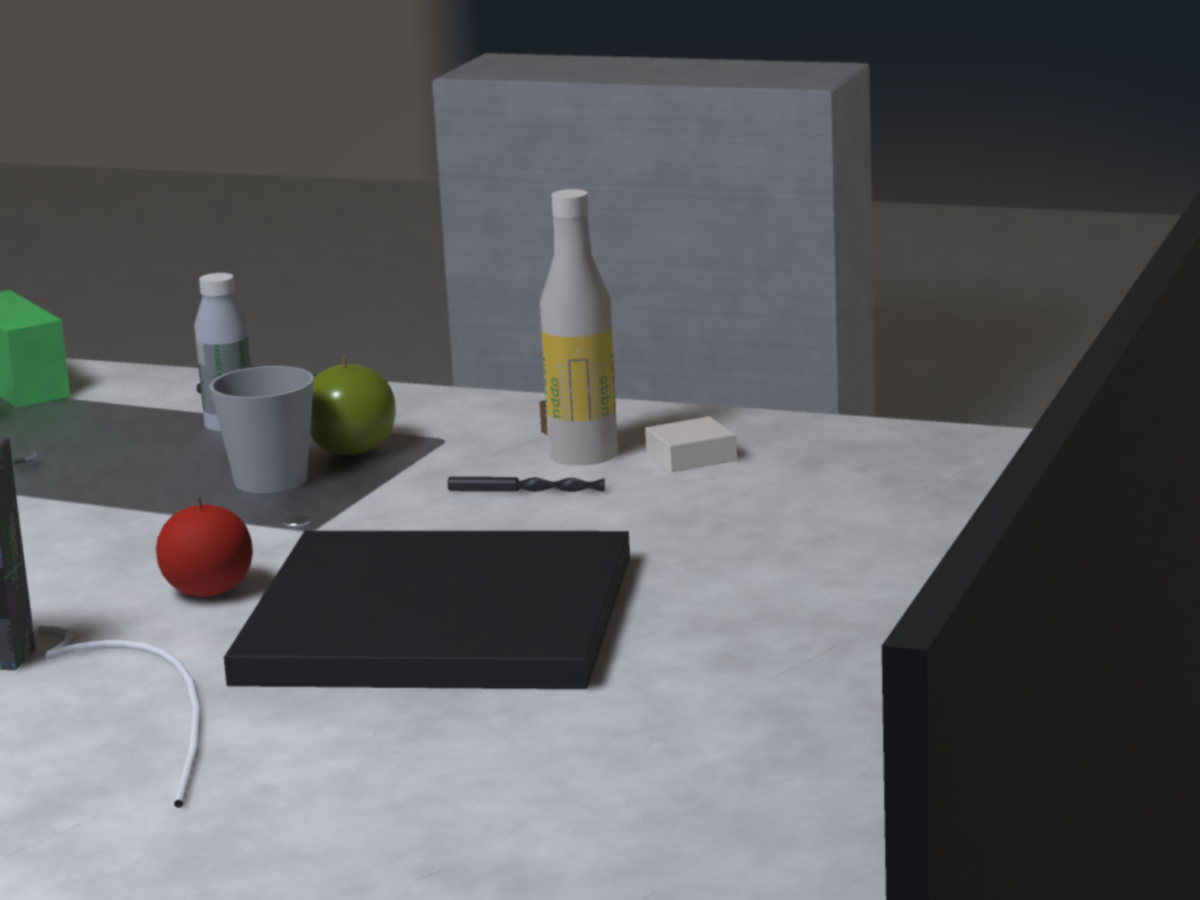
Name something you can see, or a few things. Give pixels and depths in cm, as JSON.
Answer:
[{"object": "bottle", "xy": [219, 338], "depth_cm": 247.5}]

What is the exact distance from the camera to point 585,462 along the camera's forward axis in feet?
7.78

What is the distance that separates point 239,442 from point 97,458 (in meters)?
0.19

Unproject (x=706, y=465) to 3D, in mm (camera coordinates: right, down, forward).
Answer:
(90, 13, 2354)

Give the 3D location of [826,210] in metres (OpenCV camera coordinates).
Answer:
(0.356, -0.376, 4.364)

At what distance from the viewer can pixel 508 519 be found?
225.7 centimetres

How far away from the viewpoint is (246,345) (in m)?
2.49

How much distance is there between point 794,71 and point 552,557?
2.47 m

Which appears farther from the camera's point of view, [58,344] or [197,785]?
[58,344]

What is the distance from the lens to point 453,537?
7.079 feet

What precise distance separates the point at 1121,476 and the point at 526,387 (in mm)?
3098

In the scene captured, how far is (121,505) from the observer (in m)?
2.33

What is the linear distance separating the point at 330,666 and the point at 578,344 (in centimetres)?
48.6

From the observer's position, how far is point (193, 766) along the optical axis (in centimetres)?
183.9

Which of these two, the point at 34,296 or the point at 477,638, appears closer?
the point at 477,638

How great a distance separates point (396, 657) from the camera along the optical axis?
76.45 inches

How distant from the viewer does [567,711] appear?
6.229 ft

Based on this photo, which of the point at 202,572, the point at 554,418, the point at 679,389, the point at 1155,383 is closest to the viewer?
the point at 1155,383
